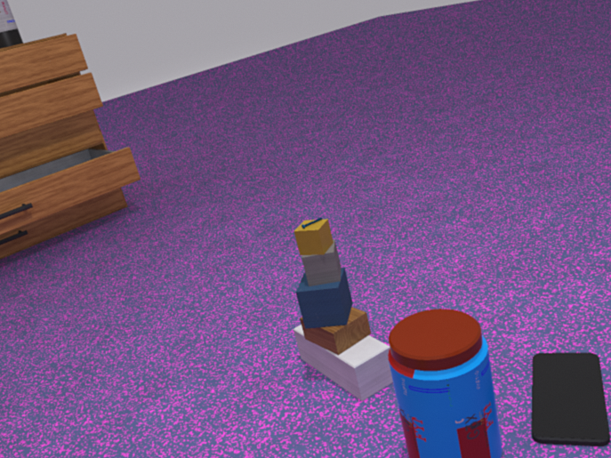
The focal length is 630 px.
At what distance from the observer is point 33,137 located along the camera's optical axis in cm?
155.2

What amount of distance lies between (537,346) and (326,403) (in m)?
0.256

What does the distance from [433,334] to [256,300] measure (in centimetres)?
50.4

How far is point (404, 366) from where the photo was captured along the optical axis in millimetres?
543

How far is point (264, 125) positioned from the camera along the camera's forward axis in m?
2.377

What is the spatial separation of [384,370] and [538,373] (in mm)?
167

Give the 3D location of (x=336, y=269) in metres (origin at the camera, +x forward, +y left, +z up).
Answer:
(0.710, -0.035, -0.047)

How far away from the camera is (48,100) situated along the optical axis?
1.478m

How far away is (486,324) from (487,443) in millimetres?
263

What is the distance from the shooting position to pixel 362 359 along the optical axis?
0.704 m

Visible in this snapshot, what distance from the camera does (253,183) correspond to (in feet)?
5.465

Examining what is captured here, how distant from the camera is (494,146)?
4.878 feet

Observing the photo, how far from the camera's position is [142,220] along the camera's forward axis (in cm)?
158.1

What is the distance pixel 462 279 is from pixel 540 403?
30.9 centimetres

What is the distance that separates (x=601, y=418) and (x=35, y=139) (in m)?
1.411

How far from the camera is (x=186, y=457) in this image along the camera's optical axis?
691mm

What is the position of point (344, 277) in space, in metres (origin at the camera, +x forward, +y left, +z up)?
(0.741, -0.046, -0.057)

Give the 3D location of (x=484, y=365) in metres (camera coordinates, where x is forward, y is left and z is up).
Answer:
(0.536, -0.154, -0.117)
